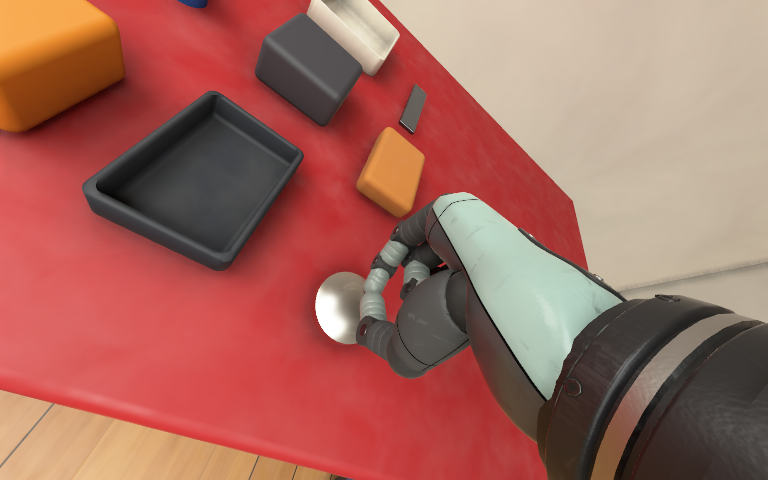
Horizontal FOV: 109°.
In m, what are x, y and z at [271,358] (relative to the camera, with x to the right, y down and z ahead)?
(-0.084, 0.088, 0.205)

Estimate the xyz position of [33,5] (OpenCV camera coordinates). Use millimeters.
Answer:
(-202, -135, 158)

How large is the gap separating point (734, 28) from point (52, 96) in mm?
1079

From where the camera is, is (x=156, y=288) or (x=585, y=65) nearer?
(x=156, y=288)

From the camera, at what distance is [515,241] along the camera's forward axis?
9.5 centimetres

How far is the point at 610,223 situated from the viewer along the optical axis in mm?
1025

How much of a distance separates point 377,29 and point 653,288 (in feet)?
5.002

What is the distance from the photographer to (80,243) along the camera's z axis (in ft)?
0.554

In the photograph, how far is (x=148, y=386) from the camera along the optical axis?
16.3 cm

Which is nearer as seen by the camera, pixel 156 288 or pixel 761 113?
pixel 156 288

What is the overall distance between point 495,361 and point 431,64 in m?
0.655

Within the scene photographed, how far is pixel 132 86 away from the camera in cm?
22.1

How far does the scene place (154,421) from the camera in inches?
6.31

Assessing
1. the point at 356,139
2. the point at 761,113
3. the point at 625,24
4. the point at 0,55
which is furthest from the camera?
the point at 761,113

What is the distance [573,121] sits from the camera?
2.579 feet

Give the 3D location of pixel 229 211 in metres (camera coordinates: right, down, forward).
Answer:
(-0.125, -0.023, 0.222)

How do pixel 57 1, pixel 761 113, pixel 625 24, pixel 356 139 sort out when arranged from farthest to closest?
1. pixel 761 113
2. pixel 625 24
3. pixel 356 139
4. pixel 57 1

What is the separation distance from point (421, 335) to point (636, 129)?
3.319ft

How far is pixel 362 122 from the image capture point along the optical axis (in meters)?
0.374

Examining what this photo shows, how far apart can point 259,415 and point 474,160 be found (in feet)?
1.669

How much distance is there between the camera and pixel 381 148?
32.9cm

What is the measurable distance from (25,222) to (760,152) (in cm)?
135.8

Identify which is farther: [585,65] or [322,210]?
[585,65]
